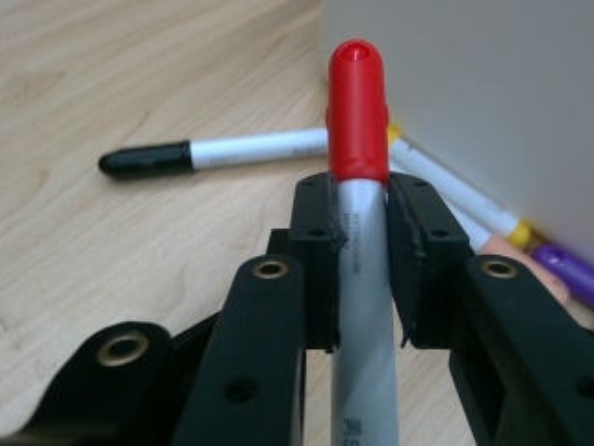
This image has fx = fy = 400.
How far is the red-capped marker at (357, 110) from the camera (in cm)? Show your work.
True size: about 1.9 cm
Opposite edges: (327, 110), (387, 110)
Size in pixels = 387 - 327 = 60 px
Depth = focal length * true size / size in pixels = 400 * 1.9 / 60 = 12.7 cm
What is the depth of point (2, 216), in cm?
19.8
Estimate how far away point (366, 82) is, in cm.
12.6
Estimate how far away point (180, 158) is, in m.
0.21
